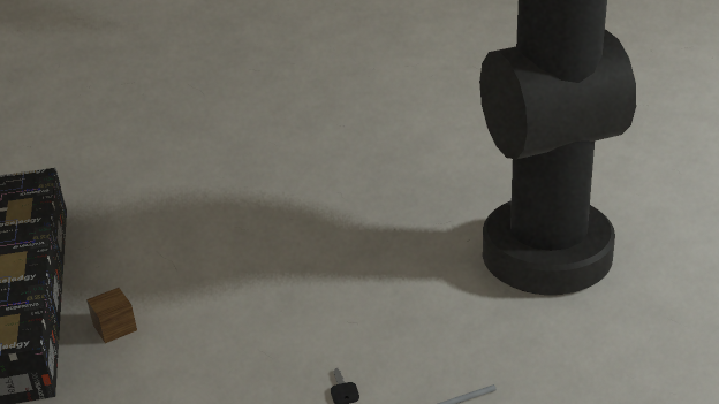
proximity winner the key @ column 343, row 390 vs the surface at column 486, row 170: The key @ column 343, row 390.
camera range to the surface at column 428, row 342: 36.8 inches.
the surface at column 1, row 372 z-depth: 34.6 inches.
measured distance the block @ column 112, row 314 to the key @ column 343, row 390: 8.7 inches.
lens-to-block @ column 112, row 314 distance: 37.4 inches.
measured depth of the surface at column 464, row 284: 39.4 inches.
